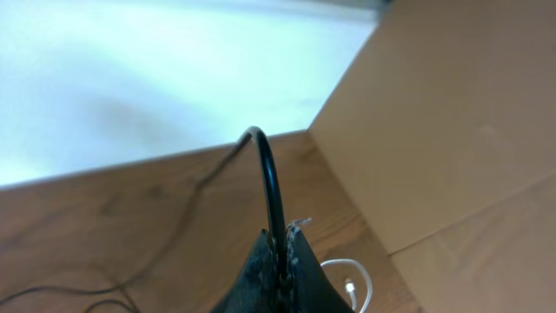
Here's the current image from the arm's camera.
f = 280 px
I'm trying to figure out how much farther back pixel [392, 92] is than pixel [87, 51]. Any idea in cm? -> 25.2 cm
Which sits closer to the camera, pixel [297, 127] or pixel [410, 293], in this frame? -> pixel [410, 293]
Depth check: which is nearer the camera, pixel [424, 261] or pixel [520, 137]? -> pixel [520, 137]
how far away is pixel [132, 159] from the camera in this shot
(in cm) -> 58.7 cm
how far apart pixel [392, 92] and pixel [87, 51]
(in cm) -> 56.6 cm
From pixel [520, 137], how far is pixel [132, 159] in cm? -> 71.1 cm
